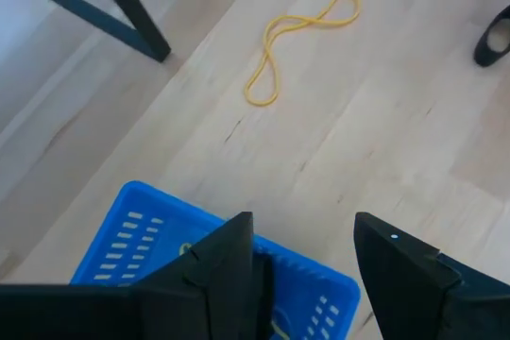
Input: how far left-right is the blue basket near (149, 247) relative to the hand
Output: left by 10 cm
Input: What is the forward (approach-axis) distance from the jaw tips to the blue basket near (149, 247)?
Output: 10 cm
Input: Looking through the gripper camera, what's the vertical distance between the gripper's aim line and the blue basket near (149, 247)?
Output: down by 7 cm
